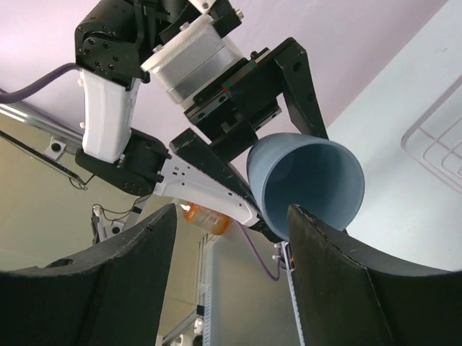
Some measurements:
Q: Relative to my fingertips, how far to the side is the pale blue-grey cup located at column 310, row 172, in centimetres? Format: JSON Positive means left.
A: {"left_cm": -7.1}
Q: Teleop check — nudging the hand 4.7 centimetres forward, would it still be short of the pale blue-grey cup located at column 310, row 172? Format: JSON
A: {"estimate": true}
